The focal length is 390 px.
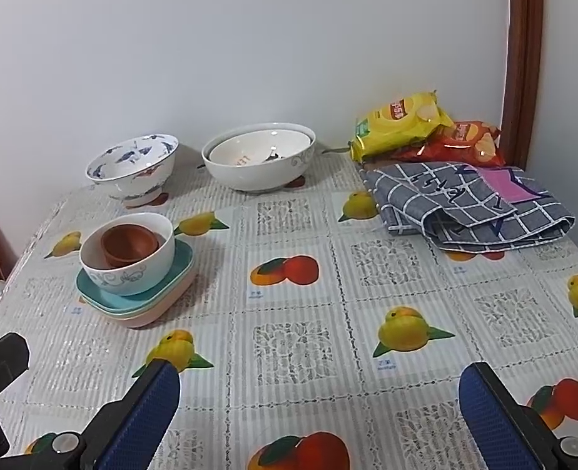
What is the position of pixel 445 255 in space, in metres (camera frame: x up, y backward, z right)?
(-0.024, -0.462, 0.197)

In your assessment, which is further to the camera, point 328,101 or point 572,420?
point 328,101

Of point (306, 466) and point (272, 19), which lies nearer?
point (306, 466)

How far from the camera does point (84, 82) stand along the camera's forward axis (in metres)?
0.66

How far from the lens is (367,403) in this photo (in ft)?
1.03

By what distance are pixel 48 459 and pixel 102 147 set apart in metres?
0.79

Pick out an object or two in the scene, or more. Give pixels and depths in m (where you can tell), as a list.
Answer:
- large white bowl (259,160)
- white patterned bowl (128,260): 0.423 m
- folded checked cloth (469,204): 0.505 m
- blue-and-white crane bowl (132,166)

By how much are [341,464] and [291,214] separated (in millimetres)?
375

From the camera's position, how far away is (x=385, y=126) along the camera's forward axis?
640mm

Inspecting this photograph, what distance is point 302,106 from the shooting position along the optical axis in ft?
2.39

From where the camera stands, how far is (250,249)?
0.52 metres

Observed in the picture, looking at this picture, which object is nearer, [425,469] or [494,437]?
[494,437]

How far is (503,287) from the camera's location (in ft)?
1.33

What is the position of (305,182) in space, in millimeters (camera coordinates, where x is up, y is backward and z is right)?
(90, -655, 28)

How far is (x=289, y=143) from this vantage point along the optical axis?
0.71m

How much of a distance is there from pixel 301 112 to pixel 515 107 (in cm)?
45.6

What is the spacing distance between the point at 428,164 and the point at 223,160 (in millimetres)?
356

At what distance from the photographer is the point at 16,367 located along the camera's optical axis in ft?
0.43
